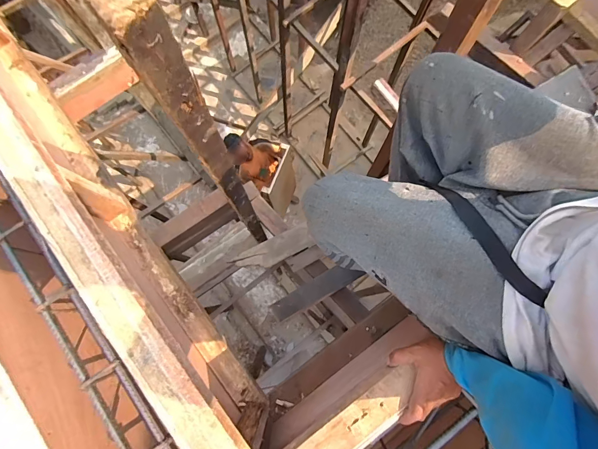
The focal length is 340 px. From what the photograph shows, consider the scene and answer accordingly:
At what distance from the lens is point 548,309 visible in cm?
39.1

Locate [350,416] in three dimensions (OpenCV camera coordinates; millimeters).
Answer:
(78, 292, 516)

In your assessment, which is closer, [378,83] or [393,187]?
[393,187]

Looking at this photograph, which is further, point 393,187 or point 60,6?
point 60,6

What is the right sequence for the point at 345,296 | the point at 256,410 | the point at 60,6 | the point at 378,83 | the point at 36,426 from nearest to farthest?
the point at 36,426, the point at 256,410, the point at 345,296, the point at 378,83, the point at 60,6

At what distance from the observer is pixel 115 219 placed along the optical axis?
0.852 m

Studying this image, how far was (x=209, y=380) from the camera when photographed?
774mm

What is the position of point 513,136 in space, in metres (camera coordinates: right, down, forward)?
(0.292, -0.119, 0.461)

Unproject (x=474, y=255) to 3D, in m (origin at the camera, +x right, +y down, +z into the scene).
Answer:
(0.237, 0.042, 0.459)

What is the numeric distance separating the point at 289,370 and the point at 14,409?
1921mm

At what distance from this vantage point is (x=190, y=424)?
518 millimetres

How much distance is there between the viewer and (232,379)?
0.782 m

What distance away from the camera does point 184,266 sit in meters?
1.956

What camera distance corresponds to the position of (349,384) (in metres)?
0.774

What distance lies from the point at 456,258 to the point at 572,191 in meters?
0.166

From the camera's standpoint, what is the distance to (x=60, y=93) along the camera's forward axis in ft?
3.203

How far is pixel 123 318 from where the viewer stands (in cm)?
54.8

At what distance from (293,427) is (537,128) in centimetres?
74.0

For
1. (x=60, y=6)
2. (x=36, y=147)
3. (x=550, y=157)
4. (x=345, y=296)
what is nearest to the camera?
(x=550, y=157)

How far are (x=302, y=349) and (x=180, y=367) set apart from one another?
7.499ft

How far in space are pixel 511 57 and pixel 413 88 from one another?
2.780ft

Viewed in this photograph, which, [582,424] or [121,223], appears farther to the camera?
[121,223]

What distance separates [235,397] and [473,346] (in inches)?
21.44
